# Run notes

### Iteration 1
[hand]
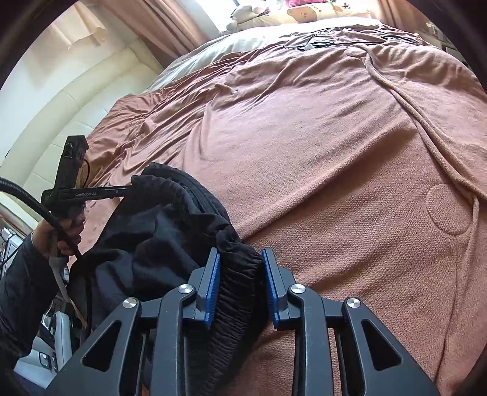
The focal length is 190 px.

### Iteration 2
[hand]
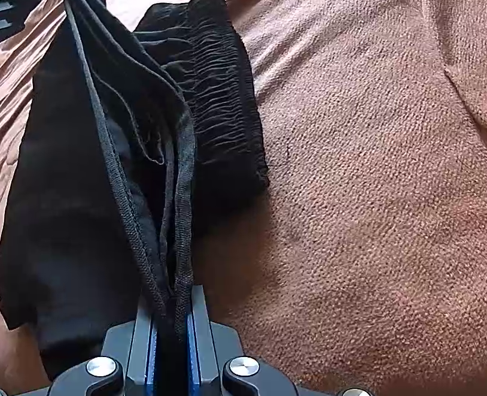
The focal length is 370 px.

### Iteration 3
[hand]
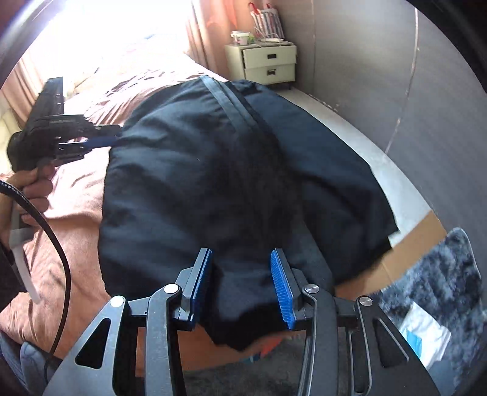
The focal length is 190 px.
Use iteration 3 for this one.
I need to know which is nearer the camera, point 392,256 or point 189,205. Point 189,205.

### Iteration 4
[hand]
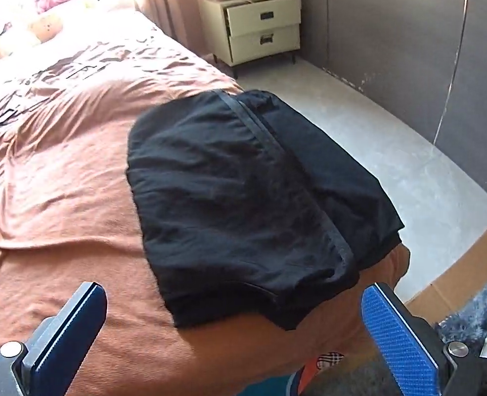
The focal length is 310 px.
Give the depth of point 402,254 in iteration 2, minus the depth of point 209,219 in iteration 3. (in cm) 2.3 cm.

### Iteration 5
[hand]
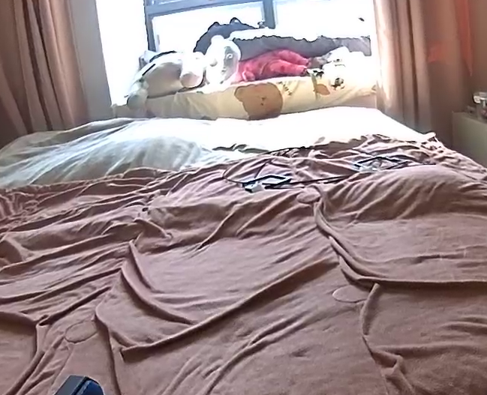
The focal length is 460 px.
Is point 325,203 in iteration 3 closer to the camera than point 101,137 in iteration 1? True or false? True.
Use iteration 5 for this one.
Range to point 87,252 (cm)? 77.1 cm.
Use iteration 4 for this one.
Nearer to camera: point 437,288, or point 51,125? Point 51,125.
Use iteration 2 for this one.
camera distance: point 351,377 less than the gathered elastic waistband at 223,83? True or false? True.
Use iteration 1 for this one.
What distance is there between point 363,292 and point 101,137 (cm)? 86.7 cm.
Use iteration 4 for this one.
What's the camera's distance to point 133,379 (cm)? 27.6 cm.
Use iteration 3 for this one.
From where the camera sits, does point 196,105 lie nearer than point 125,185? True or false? False.
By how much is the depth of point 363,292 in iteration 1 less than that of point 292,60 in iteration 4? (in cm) 174.6 cm.
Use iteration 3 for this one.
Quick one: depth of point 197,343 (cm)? 15.3 cm.
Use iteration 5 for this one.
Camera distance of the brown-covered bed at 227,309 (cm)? 53.7 cm.
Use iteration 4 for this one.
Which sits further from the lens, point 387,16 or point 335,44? Point 335,44.
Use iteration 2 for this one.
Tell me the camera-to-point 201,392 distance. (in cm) 7.2 cm.
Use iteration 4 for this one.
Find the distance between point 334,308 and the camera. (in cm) 31.3 cm.
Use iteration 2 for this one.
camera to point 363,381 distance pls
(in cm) 13.9 cm.
